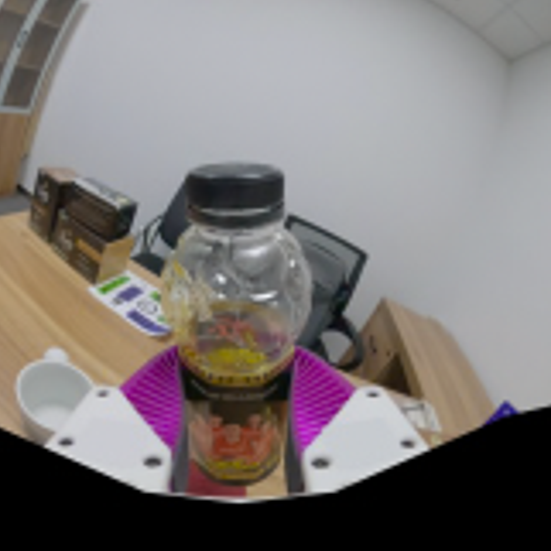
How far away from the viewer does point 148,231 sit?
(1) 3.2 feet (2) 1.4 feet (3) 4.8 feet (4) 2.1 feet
3
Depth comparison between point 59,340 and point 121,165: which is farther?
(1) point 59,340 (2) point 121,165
2
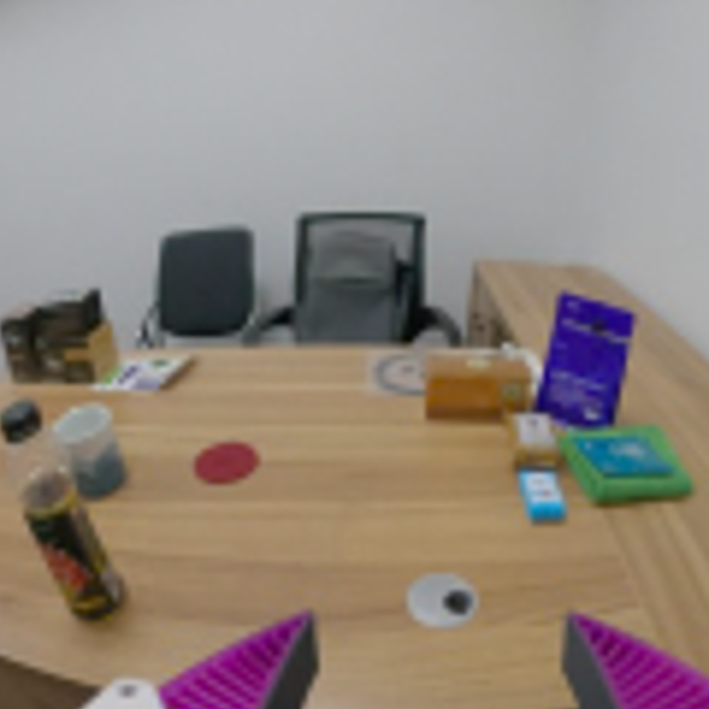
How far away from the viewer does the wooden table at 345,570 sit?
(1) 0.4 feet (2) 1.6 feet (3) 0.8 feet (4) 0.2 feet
2
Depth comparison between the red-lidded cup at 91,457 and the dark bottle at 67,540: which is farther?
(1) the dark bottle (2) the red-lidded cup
2
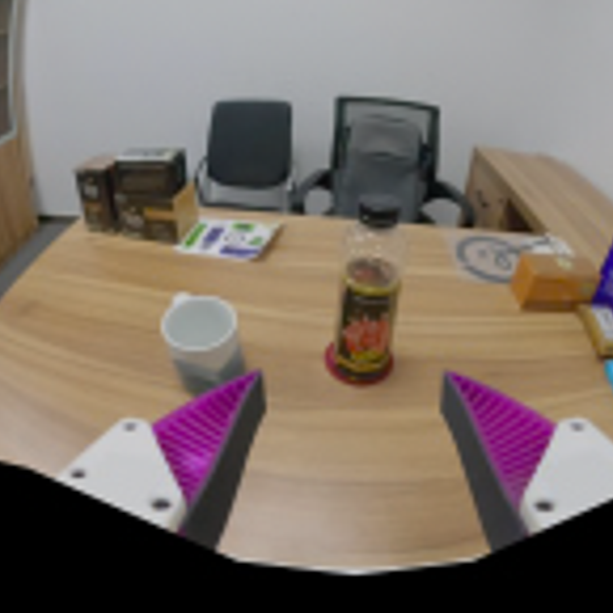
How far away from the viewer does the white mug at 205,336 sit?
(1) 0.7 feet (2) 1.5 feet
2
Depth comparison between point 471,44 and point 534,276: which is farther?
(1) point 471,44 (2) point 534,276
1
